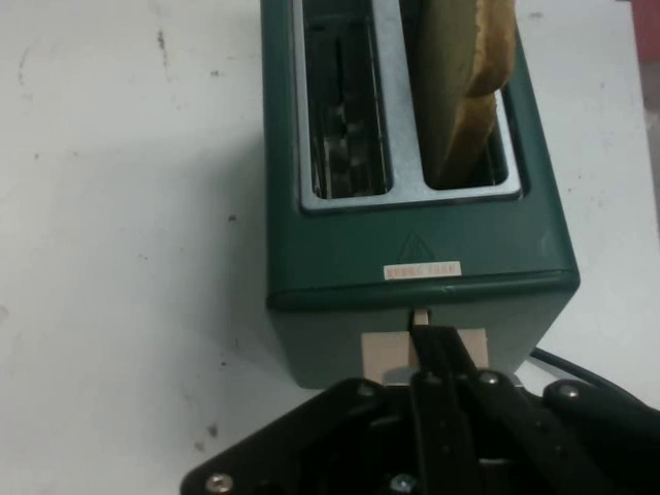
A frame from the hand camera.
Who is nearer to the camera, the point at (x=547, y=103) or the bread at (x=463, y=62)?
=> the bread at (x=463, y=62)
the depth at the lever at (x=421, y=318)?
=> 25.3 centimeters
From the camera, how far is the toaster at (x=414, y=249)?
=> 25.0 centimeters
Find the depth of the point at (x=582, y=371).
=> 38.6 centimeters
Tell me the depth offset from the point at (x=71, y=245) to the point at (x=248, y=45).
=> 7.0 centimeters
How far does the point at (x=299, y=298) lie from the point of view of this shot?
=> 24.8 centimeters
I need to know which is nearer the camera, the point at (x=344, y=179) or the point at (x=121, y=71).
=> the point at (x=344, y=179)
